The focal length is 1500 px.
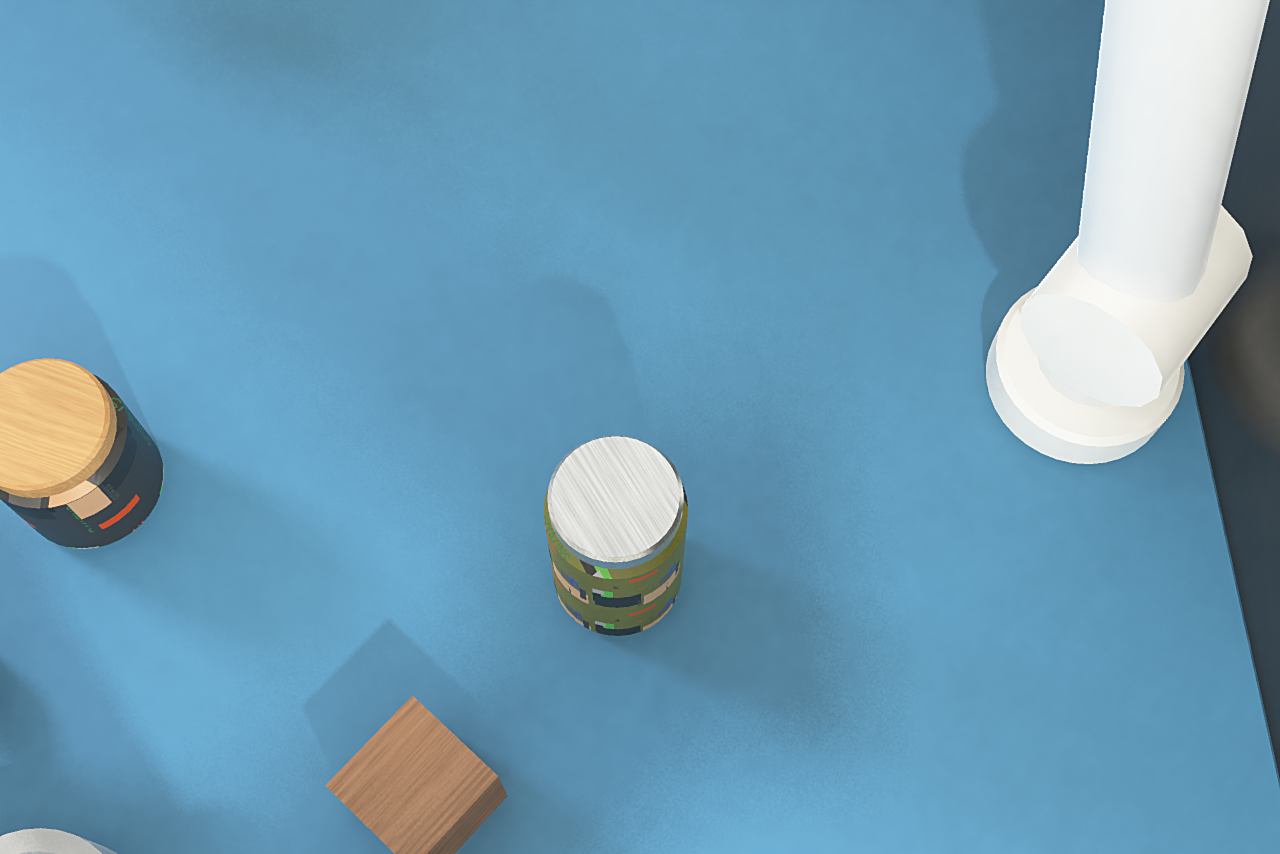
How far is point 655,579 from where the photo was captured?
0.749m

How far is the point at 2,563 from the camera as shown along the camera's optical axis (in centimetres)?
84.7

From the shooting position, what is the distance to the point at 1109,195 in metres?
0.693

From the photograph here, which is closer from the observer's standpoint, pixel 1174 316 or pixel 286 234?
pixel 1174 316

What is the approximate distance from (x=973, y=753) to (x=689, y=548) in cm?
19.1

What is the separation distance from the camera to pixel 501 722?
814 mm

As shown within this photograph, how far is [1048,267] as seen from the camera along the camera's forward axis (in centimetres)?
92.4

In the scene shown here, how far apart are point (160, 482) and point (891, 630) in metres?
0.423

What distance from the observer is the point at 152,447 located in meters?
0.848

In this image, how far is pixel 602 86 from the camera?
97.4 centimetres

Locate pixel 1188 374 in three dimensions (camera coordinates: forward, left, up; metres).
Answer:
(0.897, -0.329, 0.031)

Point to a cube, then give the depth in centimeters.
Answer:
[418,785], 74.1 centimeters

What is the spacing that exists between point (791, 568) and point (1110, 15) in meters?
0.357

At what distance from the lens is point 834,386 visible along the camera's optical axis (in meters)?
0.892

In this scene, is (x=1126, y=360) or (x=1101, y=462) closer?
(x=1126, y=360)

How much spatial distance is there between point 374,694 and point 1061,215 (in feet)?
1.672

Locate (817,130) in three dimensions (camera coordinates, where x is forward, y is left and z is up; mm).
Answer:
(962, -114, 191)

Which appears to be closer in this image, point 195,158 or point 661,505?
point 661,505
